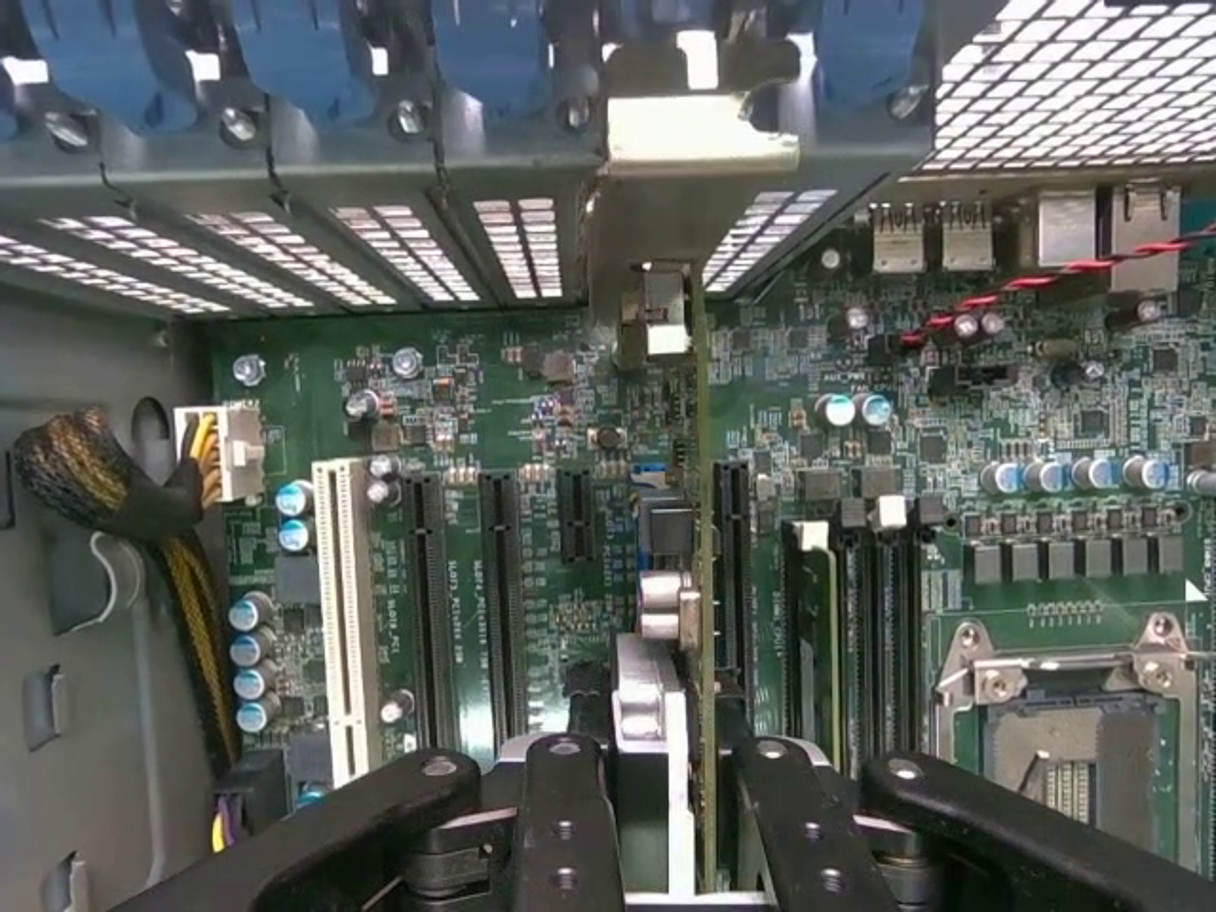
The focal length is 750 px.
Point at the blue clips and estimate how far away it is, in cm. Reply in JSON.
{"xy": [287, 57], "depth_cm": 7.8}
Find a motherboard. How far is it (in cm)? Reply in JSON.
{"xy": [493, 398], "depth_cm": 20.1}
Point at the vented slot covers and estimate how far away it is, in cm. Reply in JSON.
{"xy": [409, 247], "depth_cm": 13.0}
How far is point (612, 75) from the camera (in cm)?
8.9
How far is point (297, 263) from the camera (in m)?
0.138
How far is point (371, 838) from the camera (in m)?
0.088
